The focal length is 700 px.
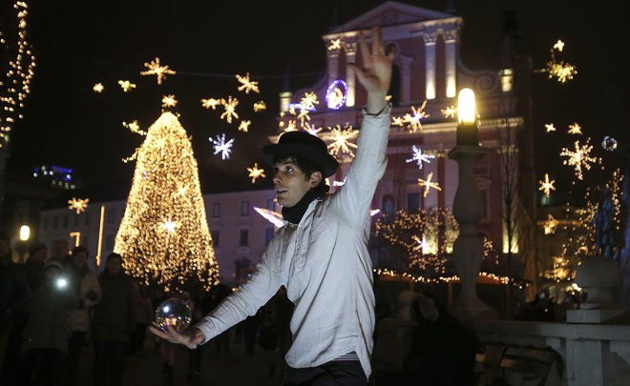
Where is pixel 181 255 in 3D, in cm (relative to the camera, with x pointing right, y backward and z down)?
(-505, -2664, 239)

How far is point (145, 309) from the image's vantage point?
14500 mm

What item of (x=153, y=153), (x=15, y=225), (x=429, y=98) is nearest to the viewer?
(x=153, y=153)

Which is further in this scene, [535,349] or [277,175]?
[535,349]

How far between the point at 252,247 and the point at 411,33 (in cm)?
2334

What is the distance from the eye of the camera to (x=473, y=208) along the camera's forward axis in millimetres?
9469

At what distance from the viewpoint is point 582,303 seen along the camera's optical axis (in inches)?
215

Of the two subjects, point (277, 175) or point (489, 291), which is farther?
point (489, 291)

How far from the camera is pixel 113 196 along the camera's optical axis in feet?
209

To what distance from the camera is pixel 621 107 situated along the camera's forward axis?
11.9 metres

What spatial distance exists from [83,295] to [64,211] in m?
63.1

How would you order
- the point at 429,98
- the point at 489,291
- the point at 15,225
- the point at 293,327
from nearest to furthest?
the point at 293,327 < the point at 489,291 < the point at 429,98 < the point at 15,225

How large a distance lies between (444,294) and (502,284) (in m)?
3.88

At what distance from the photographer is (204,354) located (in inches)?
700

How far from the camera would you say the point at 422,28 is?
133 ft

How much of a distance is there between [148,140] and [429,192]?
18.6m

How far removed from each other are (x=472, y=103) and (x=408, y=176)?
3095 cm

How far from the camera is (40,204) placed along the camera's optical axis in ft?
222

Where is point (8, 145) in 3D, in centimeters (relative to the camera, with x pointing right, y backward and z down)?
(-922, -2109, -143)

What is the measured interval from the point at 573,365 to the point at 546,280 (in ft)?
152

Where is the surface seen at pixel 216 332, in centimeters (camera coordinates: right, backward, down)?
(-45, -318, 63)

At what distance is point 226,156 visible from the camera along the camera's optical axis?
65.8 ft
